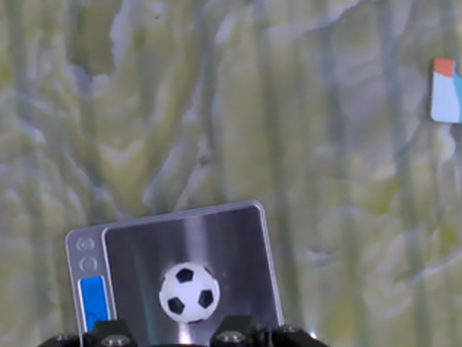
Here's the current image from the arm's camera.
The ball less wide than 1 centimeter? no
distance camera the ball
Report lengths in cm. 40.5
